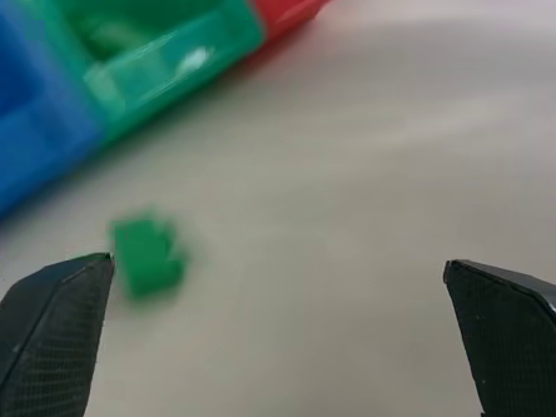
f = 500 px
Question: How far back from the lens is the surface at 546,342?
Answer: 71 mm.

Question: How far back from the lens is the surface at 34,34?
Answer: 195 mm.

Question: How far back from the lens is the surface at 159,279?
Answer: 174 mm.

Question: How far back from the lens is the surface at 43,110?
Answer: 188 mm.

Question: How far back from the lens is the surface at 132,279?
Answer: 170 mm.

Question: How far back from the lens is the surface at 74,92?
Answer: 200 mm.

